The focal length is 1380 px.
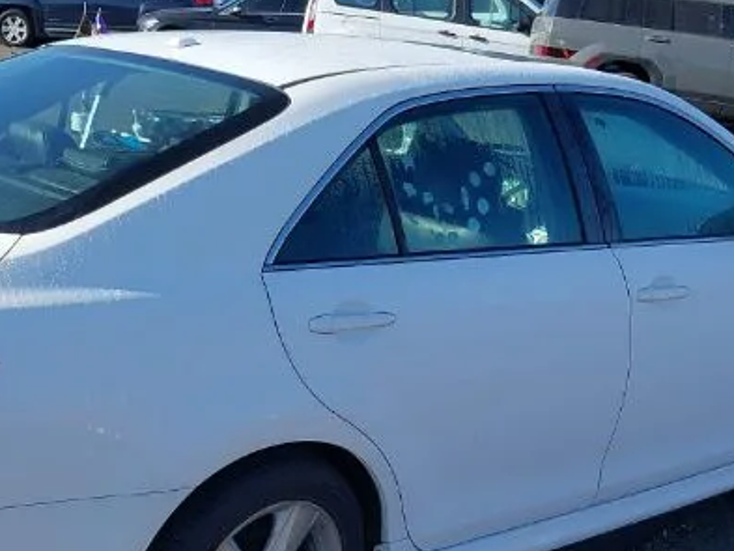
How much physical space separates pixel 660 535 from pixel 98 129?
2.48 m

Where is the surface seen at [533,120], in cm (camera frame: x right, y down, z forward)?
(47, -44, 399)

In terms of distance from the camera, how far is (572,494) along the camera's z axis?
3924 mm

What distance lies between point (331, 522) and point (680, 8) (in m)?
15.7

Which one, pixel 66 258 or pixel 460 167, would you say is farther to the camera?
pixel 460 167

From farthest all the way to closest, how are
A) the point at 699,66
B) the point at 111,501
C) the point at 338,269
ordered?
the point at 699,66 → the point at 338,269 → the point at 111,501

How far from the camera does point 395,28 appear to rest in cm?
1853

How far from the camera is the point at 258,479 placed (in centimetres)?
304

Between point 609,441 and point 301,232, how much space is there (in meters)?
1.26

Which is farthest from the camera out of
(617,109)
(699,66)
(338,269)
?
(699,66)

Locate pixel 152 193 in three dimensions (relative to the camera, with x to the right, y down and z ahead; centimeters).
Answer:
(-47, -18, 303)

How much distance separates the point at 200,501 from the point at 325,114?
1015 mm

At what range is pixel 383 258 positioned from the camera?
339 centimetres

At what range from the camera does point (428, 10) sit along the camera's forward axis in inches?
745

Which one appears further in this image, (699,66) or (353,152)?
(699,66)

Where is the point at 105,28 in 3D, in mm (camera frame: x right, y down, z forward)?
(-4559, -4290, 24008)

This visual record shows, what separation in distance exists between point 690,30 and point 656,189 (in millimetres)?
14223

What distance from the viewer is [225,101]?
345 cm

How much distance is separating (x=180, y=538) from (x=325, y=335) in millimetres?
575

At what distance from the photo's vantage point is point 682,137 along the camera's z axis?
4.50 m

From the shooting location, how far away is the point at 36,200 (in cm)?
306

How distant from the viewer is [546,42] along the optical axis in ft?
58.8
